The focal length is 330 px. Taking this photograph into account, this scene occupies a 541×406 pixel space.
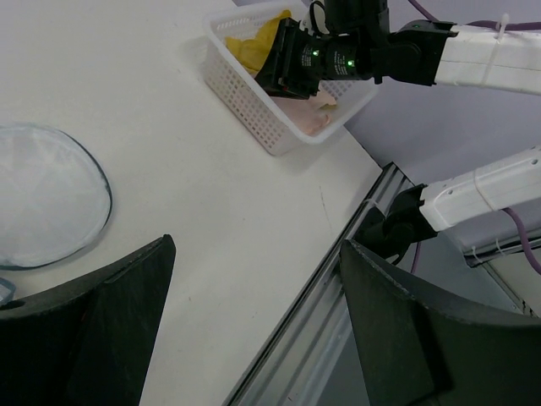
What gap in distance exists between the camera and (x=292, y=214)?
55.9 cm

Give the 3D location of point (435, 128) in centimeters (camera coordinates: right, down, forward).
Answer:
(36.3, -16.8, 71.6)

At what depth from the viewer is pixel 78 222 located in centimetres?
37.3

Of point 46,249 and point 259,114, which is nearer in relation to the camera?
point 46,249

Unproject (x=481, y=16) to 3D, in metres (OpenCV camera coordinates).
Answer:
(0.376, -0.335, 0.580)

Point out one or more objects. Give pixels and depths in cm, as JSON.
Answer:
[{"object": "basket", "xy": [254, 114], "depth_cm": 53.7}]

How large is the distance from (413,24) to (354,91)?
34.2 centimetres

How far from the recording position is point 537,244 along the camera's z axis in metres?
0.688

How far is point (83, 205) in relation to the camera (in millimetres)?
384

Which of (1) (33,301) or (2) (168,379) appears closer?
(1) (33,301)

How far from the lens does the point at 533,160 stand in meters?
0.360

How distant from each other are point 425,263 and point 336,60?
1.585 ft

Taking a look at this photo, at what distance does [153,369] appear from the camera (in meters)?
0.351

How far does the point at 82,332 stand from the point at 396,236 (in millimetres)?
494

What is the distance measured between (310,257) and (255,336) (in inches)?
6.39

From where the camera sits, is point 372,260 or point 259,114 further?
point 259,114

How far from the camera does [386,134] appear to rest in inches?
30.86

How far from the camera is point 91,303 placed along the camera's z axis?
0.269 feet
